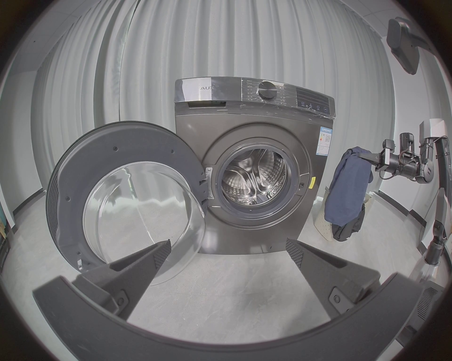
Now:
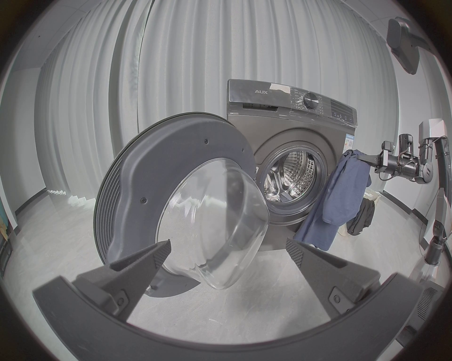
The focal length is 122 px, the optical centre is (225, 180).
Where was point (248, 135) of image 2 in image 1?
[196, 134]
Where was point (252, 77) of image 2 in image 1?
[227, 74]
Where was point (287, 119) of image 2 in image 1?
[239, 113]
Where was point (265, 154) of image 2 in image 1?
[218, 154]
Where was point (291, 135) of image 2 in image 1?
[247, 131]
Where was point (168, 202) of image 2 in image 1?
[88, 200]
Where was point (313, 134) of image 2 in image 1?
[275, 128]
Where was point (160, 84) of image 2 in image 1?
[139, 88]
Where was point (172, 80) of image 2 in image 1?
[149, 83]
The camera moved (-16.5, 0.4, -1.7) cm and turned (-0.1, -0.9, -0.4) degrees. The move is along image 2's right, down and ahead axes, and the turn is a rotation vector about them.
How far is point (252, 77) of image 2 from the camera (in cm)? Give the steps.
In image 1: (227, 74)
Lens distortion: too large to triangulate
Depth by eye ~ 72.6 cm
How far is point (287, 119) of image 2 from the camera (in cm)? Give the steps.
In image 1: (239, 113)
Lens distortion: too large to triangulate
Depth by eye ~ 37.1 cm
